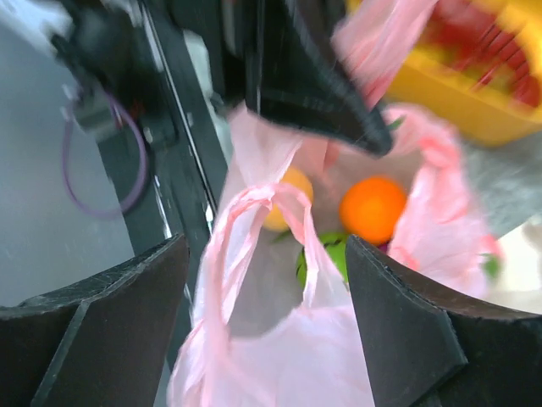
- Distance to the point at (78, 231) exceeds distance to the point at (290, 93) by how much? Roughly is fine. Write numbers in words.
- twenty-seven centimetres
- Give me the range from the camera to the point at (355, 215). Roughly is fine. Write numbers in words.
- thirty-five centimetres
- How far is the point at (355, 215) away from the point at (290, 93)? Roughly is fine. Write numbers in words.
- twenty centimetres
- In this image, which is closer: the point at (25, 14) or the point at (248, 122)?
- the point at (248, 122)
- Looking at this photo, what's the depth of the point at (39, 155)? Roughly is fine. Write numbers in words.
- forty-eight centimetres
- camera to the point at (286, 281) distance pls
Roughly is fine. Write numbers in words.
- forty-one centimetres
